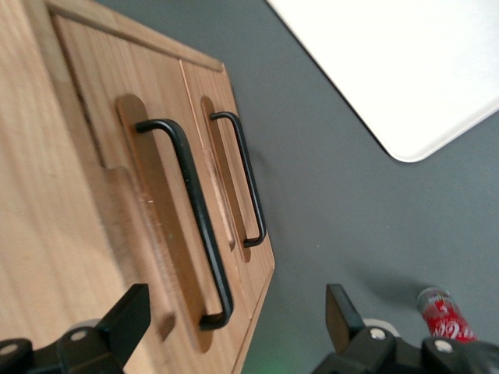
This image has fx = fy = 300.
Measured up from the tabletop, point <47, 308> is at 37.0 cm.
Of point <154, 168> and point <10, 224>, point <154, 168> is lower.
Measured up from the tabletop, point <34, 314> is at 37.3 cm.
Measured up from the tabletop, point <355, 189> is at 0.0 cm.
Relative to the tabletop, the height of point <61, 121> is 35.2 cm.
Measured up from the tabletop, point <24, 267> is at 37.1 cm.
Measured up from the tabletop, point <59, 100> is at 35.0 cm.
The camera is 47.0 cm above the tabletop.
